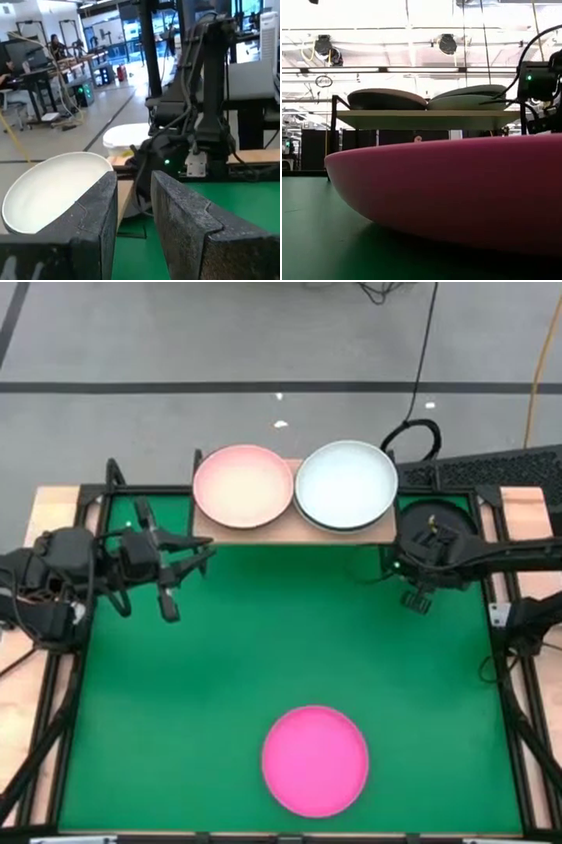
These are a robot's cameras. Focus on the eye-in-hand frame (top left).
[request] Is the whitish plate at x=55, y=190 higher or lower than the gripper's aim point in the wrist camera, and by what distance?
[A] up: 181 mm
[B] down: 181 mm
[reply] B
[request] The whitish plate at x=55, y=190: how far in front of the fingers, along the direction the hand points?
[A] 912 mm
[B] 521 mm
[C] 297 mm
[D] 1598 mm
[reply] C
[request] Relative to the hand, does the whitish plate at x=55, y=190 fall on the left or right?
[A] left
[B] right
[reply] A
